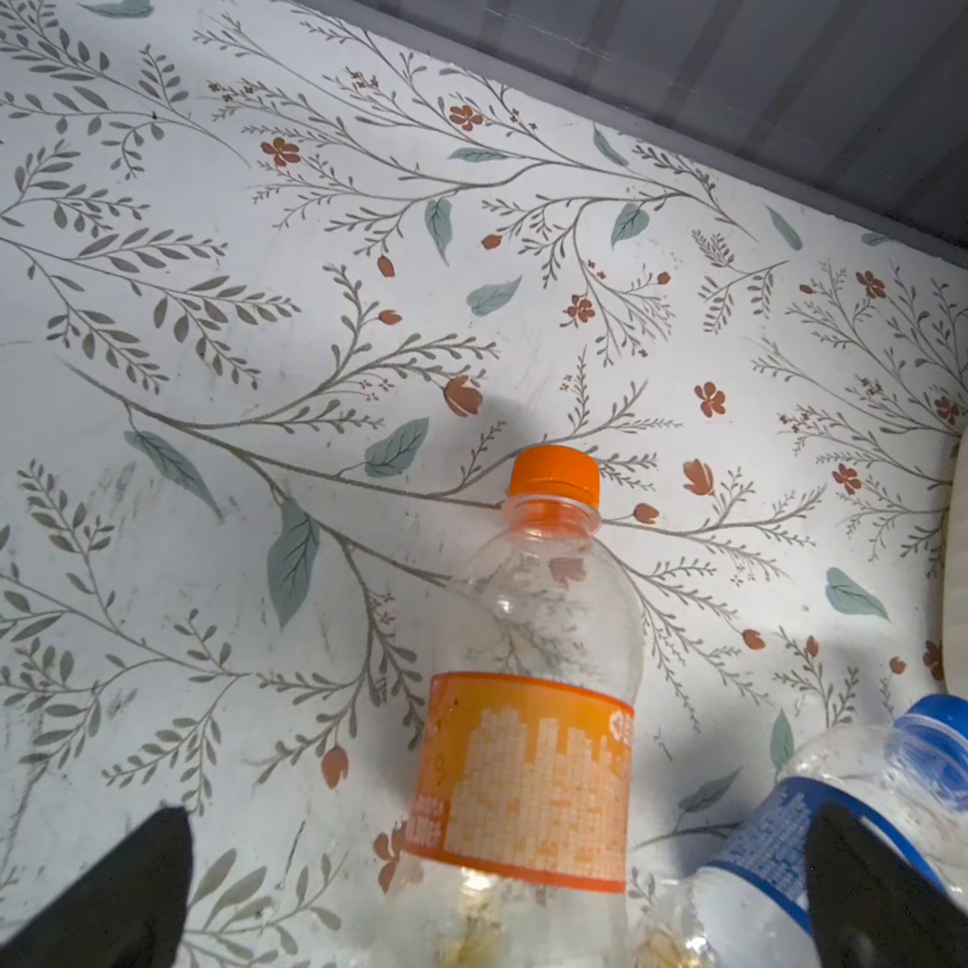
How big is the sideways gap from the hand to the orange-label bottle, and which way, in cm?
Right by 0.8 centimetres.
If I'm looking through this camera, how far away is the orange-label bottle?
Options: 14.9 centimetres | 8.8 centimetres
14.9 centimetres
